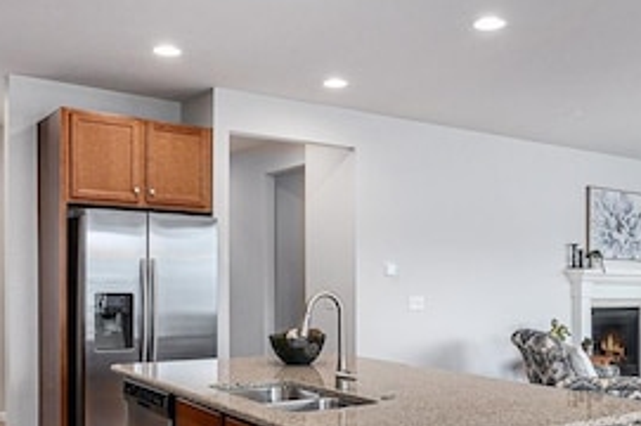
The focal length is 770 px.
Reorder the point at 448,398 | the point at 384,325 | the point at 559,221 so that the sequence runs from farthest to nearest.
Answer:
the point at 559,221, the point at 384,325, the point at 448,398

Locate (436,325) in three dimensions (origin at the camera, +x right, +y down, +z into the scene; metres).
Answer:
(1.02, 0.98, 6.62)

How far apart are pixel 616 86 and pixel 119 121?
131 inches

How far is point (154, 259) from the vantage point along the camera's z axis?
500cm

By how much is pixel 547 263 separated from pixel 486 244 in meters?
0.88

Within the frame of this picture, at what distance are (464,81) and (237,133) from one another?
165 cm

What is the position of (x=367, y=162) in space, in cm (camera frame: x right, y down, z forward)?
(40, -41, 627)

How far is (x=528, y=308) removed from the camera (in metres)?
7.29

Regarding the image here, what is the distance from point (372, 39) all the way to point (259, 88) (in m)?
1.39

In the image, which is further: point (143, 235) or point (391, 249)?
point (391, 249)

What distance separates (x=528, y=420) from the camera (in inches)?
92.5

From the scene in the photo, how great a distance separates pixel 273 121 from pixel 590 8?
263 centimetres

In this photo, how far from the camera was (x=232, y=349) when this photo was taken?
7.74 meters

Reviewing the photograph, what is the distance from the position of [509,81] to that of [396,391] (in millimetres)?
2917

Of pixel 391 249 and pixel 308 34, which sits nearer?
pixel 308 34

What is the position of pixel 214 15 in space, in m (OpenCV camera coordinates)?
(-0.52, -0.98, 3.91)

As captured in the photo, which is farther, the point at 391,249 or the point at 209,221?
the point at 391,249

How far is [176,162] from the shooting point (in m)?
5.26

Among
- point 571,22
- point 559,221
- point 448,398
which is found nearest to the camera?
point 448,398

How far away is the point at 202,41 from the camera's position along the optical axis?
435 centimetres

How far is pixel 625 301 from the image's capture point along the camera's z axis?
26.6ft

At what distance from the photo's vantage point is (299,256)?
25.3 feet

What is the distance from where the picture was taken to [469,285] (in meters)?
6.87
